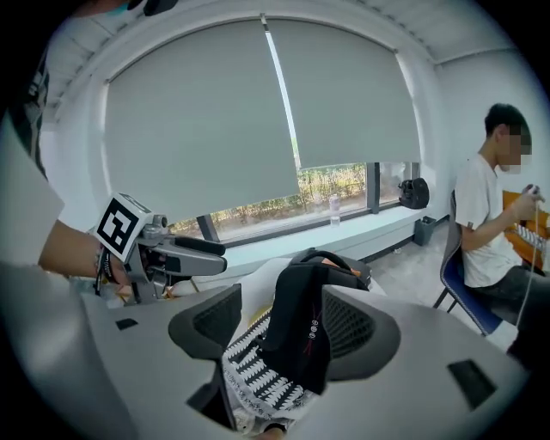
1. Give the depth of the long white ledge @ [362, 229] relative to the camera. Measure in m.
1.09 metres
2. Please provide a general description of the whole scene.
The photo shows a bright indoor room with large windows that are mostly covered by pale blinds, with greenery visible beneath them. Black and patterned fabric items lie between the dark gripper fingers in the foreground, and another mechanical device bearing a black-and-white square marker is on the left. A person is seated on a chair on the right, and a black bag rests near the window ledge.
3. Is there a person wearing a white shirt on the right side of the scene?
Yes, a person in a white shirt is on the right side.
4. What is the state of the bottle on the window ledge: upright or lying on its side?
Upright.
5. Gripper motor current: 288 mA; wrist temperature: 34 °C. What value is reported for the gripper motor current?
288 mA.
6. I want to know how far the bottle @ [333, 210] is from the camera. Measure in m.
1.15 metres
